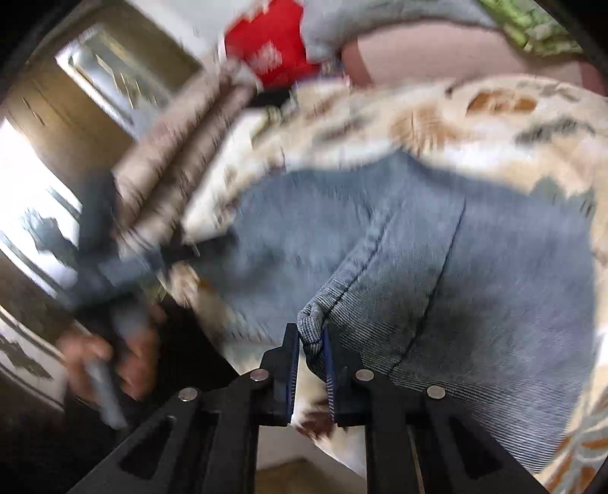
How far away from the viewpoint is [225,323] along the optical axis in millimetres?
266

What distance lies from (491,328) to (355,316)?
89mm

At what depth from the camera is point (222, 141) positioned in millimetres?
597

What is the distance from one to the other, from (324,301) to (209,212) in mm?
436

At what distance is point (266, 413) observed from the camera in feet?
0.22

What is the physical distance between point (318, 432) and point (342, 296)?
0.11 meters

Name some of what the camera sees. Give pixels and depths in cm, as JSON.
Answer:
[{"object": "pants", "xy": [436, 266], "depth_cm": 14.3}]

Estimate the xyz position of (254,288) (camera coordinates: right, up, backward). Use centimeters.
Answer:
(-5.4, -2.1, -23.2)

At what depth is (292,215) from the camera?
0.813 feet

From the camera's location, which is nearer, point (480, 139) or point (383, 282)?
point (383, 282)

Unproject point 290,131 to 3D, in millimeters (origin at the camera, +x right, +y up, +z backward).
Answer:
(-40, 317, -479)

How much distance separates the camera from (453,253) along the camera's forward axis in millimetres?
141

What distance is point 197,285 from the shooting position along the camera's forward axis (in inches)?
13.70

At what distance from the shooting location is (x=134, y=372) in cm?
13.8

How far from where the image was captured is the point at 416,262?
15.3cm

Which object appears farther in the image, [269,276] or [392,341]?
[269,276]

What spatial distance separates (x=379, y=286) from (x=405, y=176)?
0.12 m

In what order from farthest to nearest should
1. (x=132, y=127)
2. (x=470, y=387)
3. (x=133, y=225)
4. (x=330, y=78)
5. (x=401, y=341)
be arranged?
(x=132, y=127)
(x=330, y=78)
(x=133, y=225)
(x=401, y=341)
(x=470, y=387)
